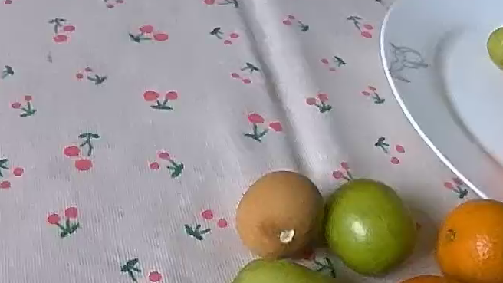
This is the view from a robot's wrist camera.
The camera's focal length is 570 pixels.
Operator: To reach the cherry-print cloth @ (24, 111), which way would the green fruit @ (369, 225) need to slide across the image, right or left?
Robot: Left.
Operator: Which 3D move takes the white plate @ (468, 107) to the cherry-print cloth @ (24, 111), stated as camera left/right, up/down and forward/back distances? Answer in mm. Roughly is fine.
Robot: Left 188 mm, down 6 mm and back 54 mm.
Operator: would the green fruit @ (369, 225) travel farther from the camera or closer to it on its way to the white plate @ (468, 107)?
Robot: Farther.
Operator: is the green fruit @ (369, 225) down or up from the white plate @ (468, 107) in the frame
Robot: Down.
Operator: Would a 20 mm gap between the fingers be wide enough for the green fruit @ (369, 225)? Reply YES or NO.
Robot: NO.
